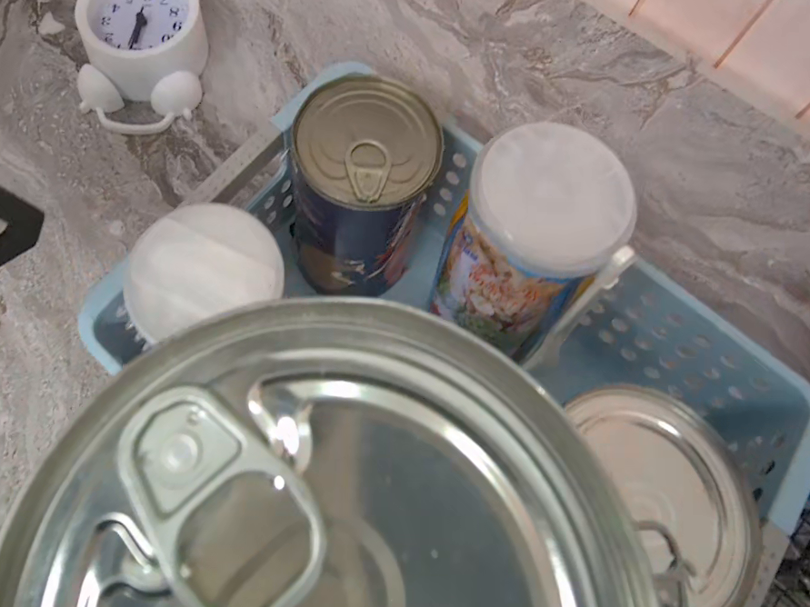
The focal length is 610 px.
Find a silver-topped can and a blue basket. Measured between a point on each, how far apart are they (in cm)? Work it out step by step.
Silver-topped can: pixel (365, 134), depth ≈ 30.7 cm
Blue basket: pixel (650, 338), depth ≈ 33.8 cm
Difference in the image plane ≈ 18.8 cm
Depth difference = 33.8 - 30.7 = 3.1 cm
Distance = √(difference in the image plane² + depth difference²) = √(18.8² + 3.1²) = 19.1 cm
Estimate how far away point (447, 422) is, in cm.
8.1
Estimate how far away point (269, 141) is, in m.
0.340
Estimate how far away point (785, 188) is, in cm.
43.6
